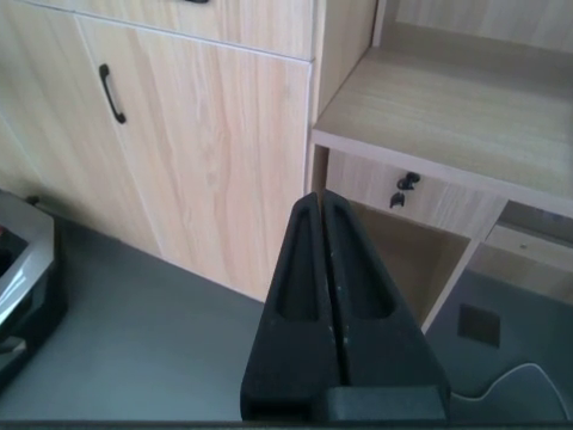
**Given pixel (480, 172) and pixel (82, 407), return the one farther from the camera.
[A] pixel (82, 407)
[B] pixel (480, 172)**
A

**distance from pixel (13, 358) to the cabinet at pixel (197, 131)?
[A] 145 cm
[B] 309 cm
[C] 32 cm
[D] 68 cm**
D

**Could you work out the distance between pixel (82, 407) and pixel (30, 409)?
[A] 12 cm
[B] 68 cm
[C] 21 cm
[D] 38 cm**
A

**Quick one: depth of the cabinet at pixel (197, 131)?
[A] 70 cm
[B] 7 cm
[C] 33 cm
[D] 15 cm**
A

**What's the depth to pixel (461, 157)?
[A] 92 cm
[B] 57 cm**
B

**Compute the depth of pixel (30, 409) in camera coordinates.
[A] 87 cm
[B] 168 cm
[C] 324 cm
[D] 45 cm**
A

